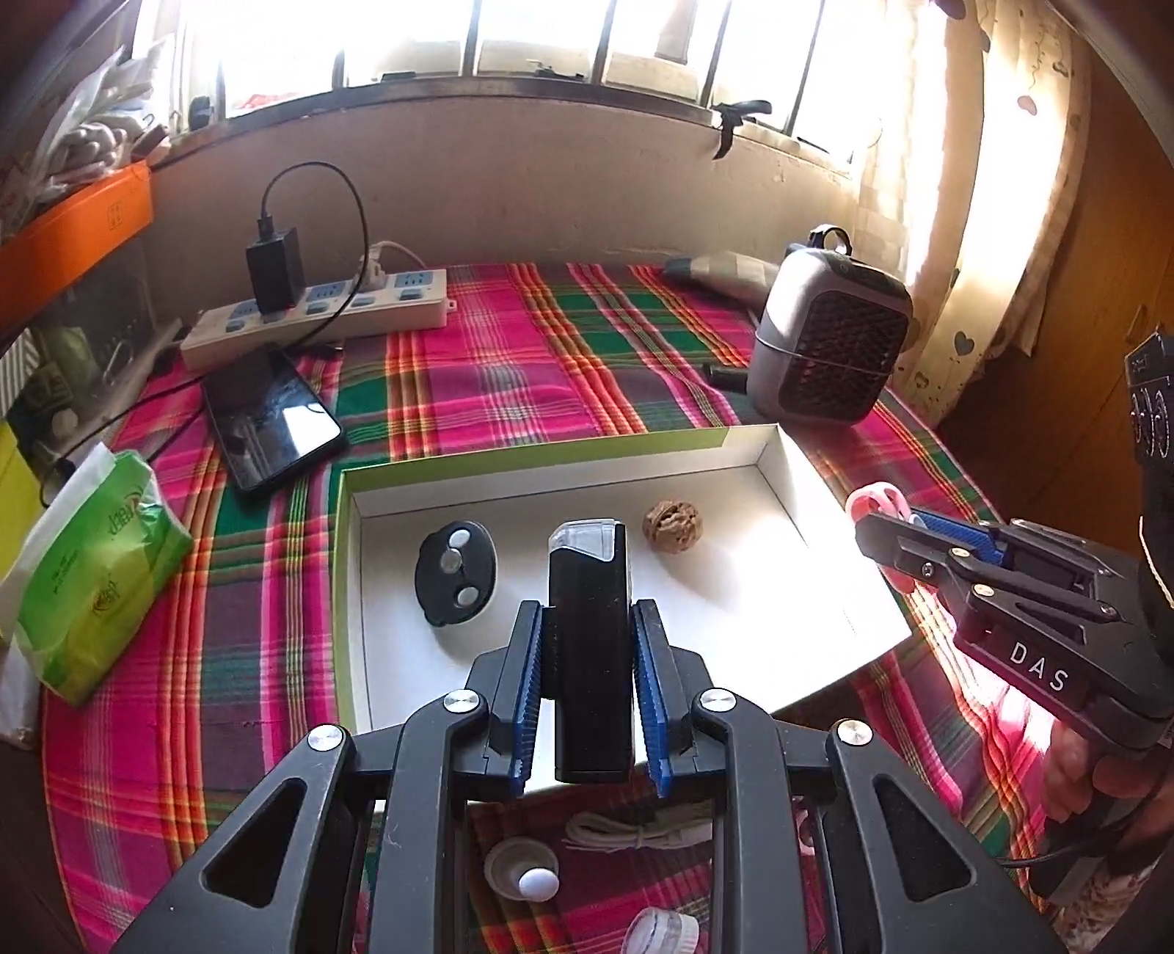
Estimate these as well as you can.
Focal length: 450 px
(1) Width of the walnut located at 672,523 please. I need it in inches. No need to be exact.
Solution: 1 inch
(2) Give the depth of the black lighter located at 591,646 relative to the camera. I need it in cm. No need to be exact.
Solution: 10 centimetres
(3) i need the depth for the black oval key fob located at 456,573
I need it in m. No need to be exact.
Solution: 0.18 metres
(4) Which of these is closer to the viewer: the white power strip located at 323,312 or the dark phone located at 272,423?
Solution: the dark phone
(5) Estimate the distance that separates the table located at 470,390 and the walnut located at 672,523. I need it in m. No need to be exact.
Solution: 0.16 metres
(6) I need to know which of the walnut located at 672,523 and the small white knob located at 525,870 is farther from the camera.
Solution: the walnut
